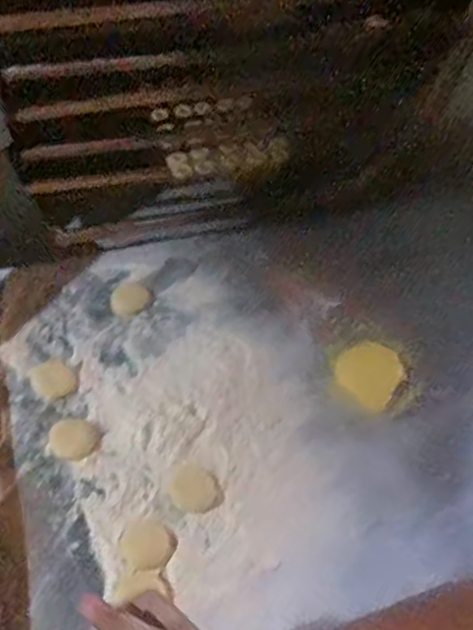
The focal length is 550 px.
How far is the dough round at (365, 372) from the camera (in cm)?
79.6
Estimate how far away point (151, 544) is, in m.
0.665
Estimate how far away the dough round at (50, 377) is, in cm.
79.4
